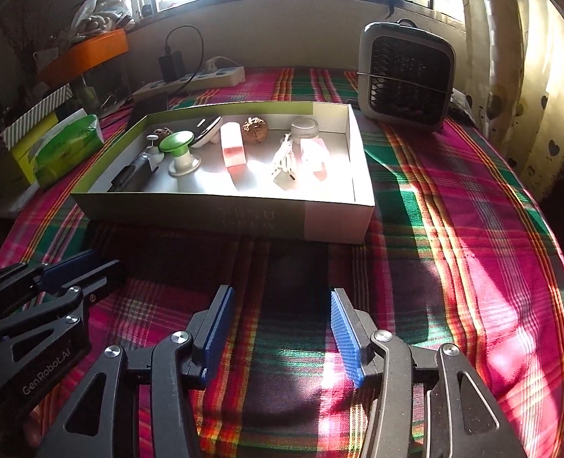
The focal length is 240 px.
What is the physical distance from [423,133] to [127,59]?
0.723 metres

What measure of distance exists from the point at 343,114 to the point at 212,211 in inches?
6.61

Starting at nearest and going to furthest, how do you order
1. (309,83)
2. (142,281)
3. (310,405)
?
1. (310,405)
2. (142,281)
3. (309,83)

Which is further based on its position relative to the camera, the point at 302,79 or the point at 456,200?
the point at 302,79

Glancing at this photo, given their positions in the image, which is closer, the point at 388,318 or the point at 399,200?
the point at 388,318

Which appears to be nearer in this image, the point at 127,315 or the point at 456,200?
the point at 127,315

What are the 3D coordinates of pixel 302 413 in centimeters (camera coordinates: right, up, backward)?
(1.0, -8.7, -8.6)

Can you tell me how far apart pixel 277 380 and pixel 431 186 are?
0.640ft

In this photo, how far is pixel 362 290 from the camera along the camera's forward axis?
0.127 meters

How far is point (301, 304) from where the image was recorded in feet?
0.409

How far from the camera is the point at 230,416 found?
3.38 inches

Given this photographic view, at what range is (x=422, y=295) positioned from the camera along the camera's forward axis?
121 millimetres

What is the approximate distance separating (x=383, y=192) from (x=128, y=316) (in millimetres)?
206

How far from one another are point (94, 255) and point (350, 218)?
181 mm

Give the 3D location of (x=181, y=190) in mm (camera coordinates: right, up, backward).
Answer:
(-86, 33, -187)

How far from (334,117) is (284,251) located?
0.157 metres

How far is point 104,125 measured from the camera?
34.7cm

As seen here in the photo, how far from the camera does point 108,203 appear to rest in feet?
0.485

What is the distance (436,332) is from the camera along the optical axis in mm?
105

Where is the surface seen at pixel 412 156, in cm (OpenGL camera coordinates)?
(13.5, 7.6, -21.2)

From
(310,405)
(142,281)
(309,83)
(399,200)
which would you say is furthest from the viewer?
(309,83)

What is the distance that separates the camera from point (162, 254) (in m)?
0.148

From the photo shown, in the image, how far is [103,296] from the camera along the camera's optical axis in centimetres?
10.6
